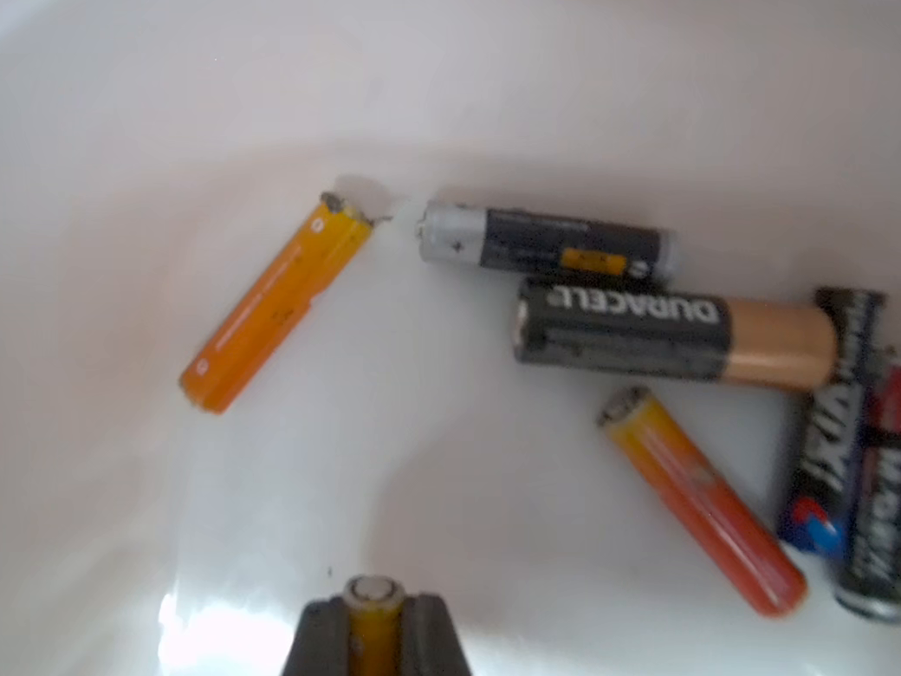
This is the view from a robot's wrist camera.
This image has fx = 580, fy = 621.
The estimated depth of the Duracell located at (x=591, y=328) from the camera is 0.095 metres.
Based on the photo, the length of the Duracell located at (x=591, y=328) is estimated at 0.051 metres.
